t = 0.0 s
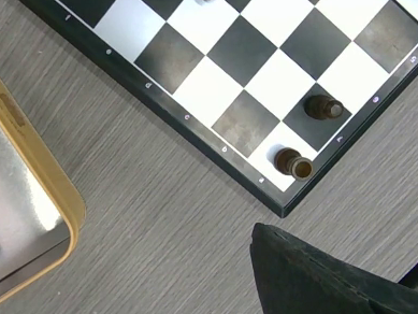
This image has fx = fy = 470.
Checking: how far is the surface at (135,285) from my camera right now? 33.0 cm
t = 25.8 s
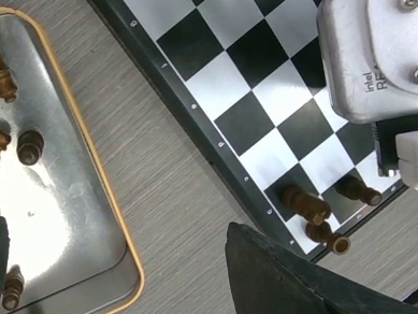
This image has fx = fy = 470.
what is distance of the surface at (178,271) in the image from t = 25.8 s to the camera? 34.3 cm
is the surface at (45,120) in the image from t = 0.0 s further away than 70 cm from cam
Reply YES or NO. NO
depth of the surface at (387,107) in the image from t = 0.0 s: 31.7 cm
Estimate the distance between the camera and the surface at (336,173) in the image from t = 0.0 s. 33.6 cm
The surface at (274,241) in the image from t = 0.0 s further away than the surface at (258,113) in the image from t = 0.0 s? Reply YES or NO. NO
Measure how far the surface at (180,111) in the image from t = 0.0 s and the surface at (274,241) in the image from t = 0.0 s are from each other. 17.7 cm
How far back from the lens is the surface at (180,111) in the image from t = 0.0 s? 29.7 cm
